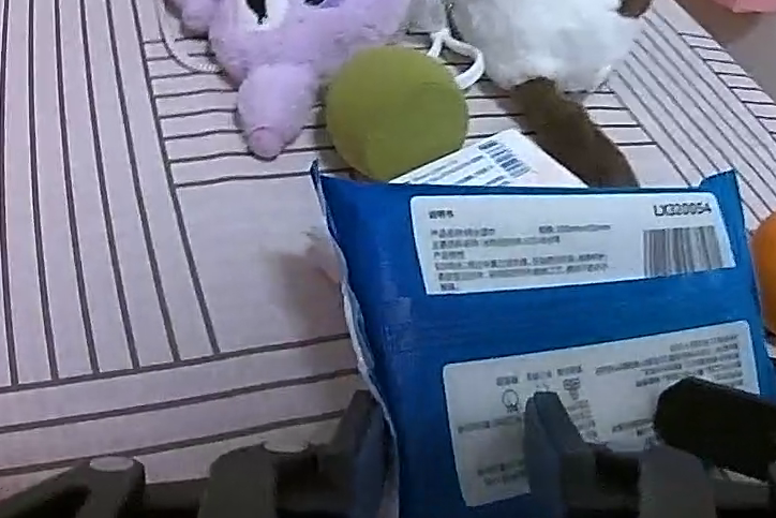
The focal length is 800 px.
Input: In standard image coordinates, where y grows downward, which of the blue pack or the green ball has the larger y value?
Output: The blue pack
Input: Scanning the picture right to left like Arabic text, which would you reach first, the blue pack or the green ball?
Output: The blue pack
Input: Does moving the blue pack to the image centre require increasing its x-coordinate?
Output: No
